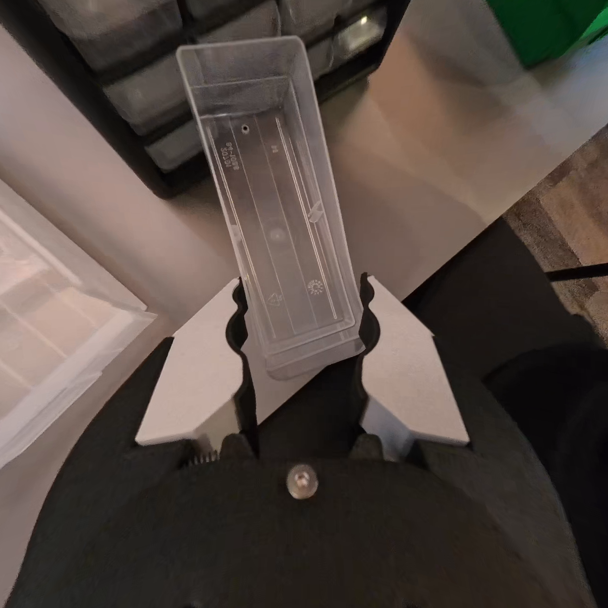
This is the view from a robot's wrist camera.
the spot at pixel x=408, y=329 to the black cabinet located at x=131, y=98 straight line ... 19 centimetres
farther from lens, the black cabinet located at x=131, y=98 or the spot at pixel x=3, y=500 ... the spot at pixel x=3, y=500
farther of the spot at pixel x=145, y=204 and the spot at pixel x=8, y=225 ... the spot at pixel x=145, y=204
